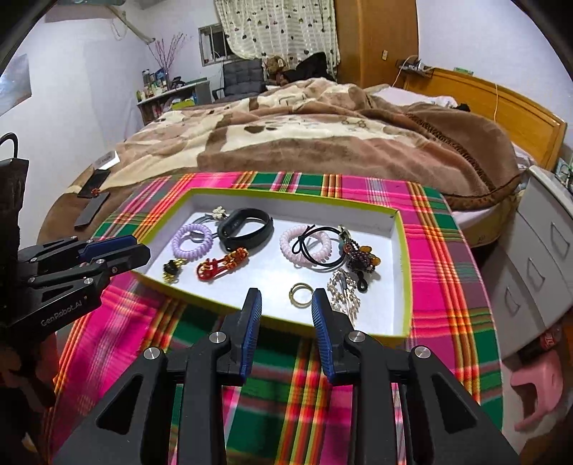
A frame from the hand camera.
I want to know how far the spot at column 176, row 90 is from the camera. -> about 1689 millimetres
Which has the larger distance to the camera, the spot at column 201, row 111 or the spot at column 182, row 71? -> the spot at column 182, row 71
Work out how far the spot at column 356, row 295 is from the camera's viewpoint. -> about 190 millimetres
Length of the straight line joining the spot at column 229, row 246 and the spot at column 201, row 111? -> about 1377 millimetres
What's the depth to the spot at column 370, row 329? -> about 167 millimetres
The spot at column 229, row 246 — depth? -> about 235 millimetres
